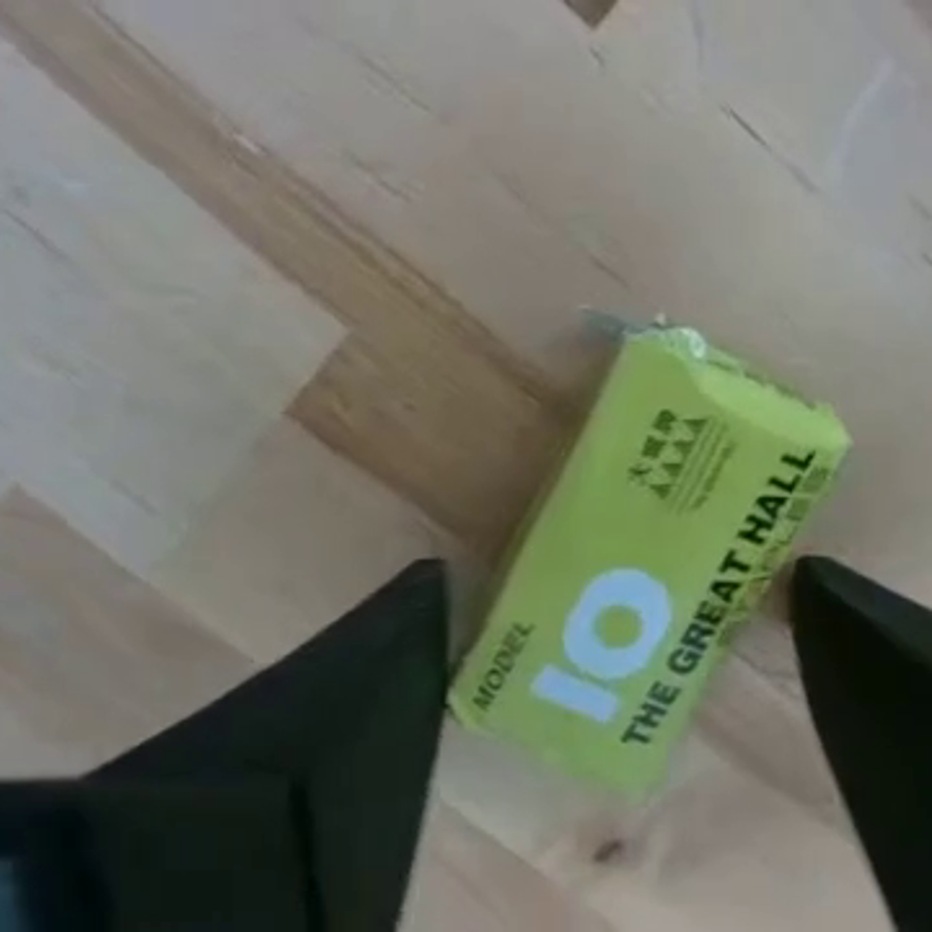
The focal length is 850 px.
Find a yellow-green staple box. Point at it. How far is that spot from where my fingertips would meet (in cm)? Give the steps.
Where the fingertips would meet: pixel (642, 606), depth ≈ 10.9 cm
Yellow-green staple box: pixel (658, 560), depth ≈ 9.2 cm
Forward = object depth − fingertip depth = 9.2 − 10.9 = -1.7 cm
Right of the fingertips ≈ 0.0 cm
Down from the fingertips ≈ -0.8 cm
Straight-line distance = √(forward² + right² + down²) = √((-1.7)² + 0.0² + (-0.8)²) = 1.9 cm
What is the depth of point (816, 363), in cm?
10.3
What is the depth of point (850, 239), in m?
0.099
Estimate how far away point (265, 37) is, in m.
0.091
